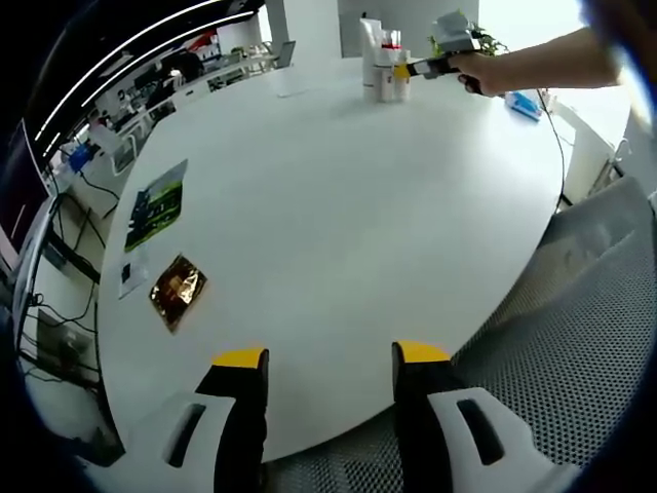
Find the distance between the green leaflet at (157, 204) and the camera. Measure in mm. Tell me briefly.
About 239 mm from the camera.
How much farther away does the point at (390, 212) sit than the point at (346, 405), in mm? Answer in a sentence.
The point at (390, 212) is 84 mm farther back.
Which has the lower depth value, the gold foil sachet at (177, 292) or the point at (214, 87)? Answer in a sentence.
The gold foil sachet at (177, 292) is closer to the camera.
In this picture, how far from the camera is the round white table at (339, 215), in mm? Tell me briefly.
Roughly 197 mm.
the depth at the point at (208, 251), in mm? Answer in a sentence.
I'd say 186 mm.
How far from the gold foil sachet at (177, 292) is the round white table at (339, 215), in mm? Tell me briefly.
171 mm
